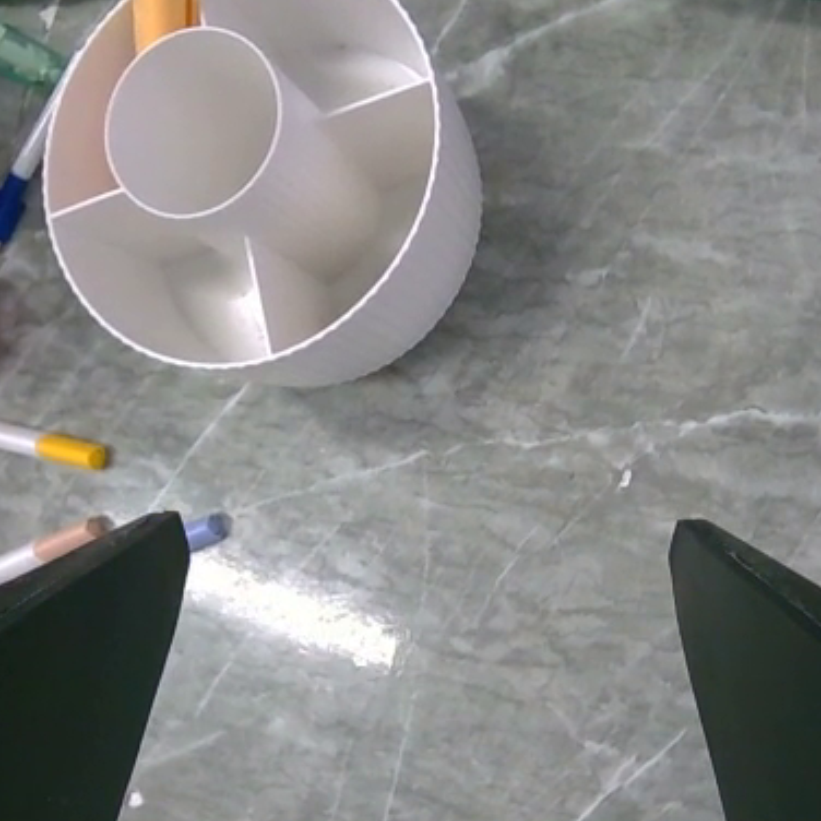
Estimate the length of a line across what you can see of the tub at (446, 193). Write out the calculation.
Physical size ≈ 14.5 cm
Edge pixels: (67, 276), (437, 85)
Size in the image = sqrt((437 - 67)^2 + (276 - 85)^2) = 416 px
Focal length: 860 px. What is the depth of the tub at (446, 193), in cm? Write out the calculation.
Distance from the camera = focal length * physical size / size in the image = 860 * 14.5 / 416 = 30.0 cm
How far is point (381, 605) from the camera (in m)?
0.36
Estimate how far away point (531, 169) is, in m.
0.36
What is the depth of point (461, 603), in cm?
35.6
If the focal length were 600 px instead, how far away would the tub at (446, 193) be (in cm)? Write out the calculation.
Distance from the camera = focal length * physical size / size in the image = 600 * 14.5 / 416 = 20.9 cm
